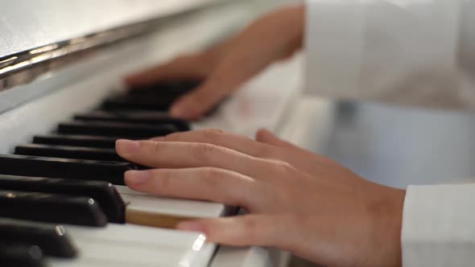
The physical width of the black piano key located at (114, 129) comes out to 0.8 centimetres.
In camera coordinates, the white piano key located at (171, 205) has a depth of 38.5 centimetres.
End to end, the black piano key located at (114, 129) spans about 7.7 centimetres.
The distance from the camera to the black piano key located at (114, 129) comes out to 48.2 centimetres.
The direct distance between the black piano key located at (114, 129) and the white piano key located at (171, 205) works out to 11.4 centimetres.
